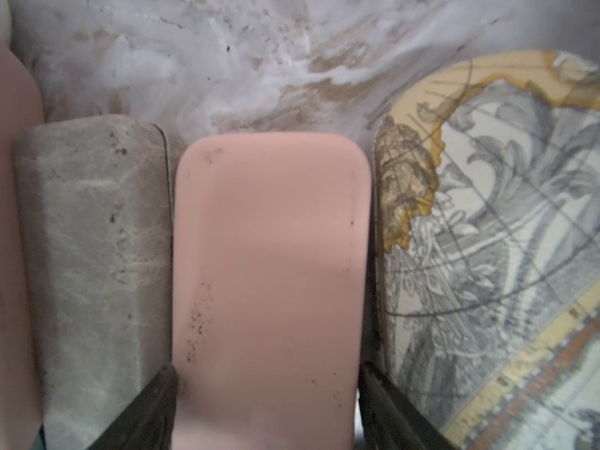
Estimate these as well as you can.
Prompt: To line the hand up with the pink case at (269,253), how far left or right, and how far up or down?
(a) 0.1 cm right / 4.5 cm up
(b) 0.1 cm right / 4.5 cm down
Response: (a)

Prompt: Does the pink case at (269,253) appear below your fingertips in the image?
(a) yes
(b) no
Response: (b)

